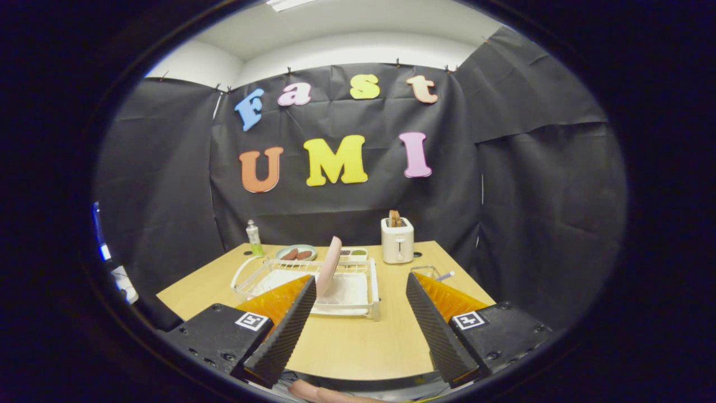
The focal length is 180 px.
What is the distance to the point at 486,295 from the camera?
14.10 inches

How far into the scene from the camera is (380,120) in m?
0.916

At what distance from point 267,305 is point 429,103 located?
123.7 cm

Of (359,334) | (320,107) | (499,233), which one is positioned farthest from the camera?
(320,107)

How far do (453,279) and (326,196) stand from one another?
2.520 ft

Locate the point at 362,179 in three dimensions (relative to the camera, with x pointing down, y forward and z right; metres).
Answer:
(-0.164, 0.964, -0.002)

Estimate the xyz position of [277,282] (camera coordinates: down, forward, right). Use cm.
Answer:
(29.8, 51.0, -29.2)

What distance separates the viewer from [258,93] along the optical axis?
0.829 metres

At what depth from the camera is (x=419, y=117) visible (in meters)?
0.915

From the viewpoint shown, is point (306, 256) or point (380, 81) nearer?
point (306, 256)

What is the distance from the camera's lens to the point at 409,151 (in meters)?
0.942

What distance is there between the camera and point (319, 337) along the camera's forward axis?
28.6 centimetres

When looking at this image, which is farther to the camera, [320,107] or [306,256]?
[320,107]

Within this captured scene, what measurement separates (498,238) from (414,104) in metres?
1.020

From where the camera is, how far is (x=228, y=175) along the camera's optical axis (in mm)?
915

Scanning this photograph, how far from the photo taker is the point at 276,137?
909 mm

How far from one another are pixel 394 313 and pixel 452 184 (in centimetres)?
87.6
